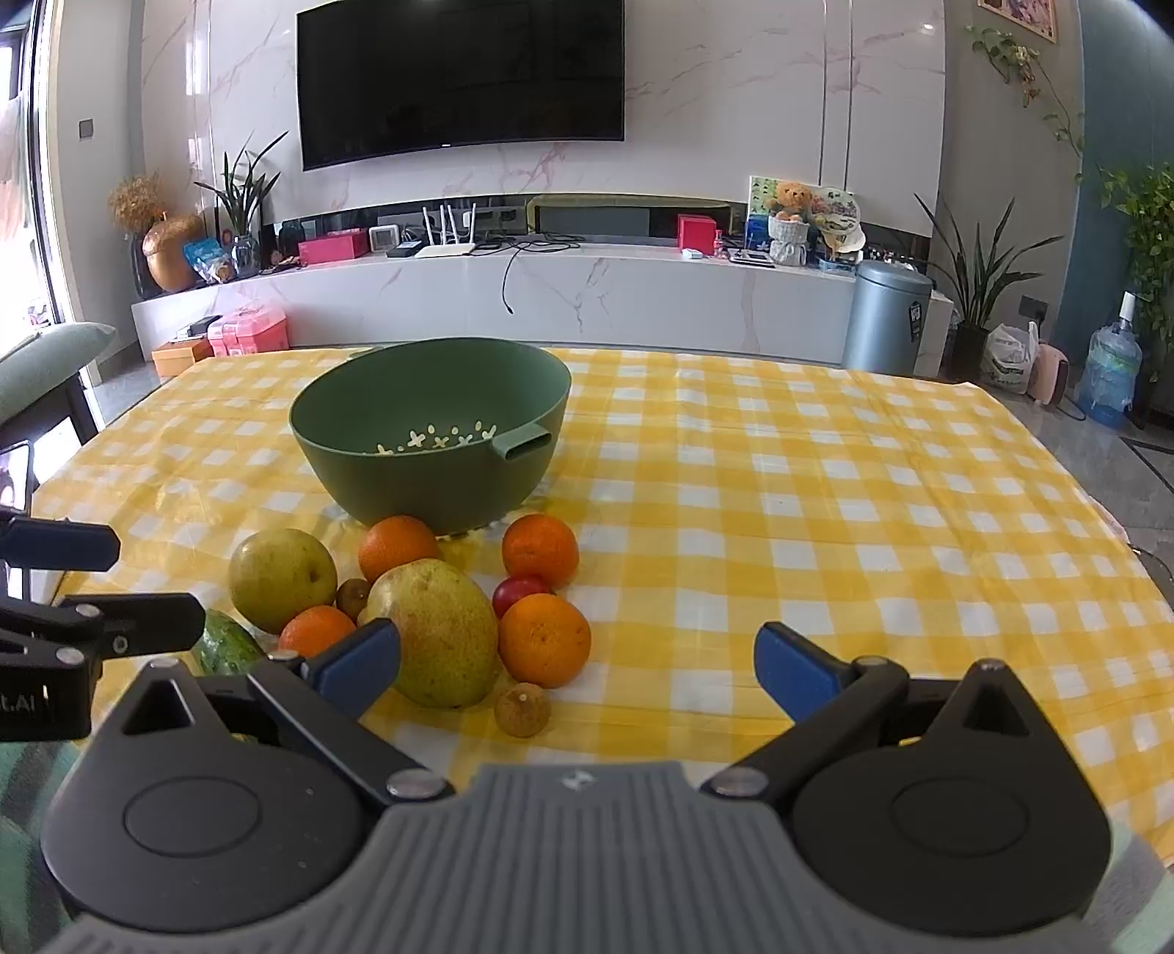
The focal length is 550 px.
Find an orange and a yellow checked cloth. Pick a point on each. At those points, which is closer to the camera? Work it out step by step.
Orange: at (544, 637), depth ≈ 24.6 cm
Yellow checked cloth: at (894, 518), depth ≈ 36.6 cm
Compare the depths: 24.6 < 36.6
Closer: orange
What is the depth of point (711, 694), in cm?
25.3
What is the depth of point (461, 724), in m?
0.24
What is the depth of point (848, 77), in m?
1.33
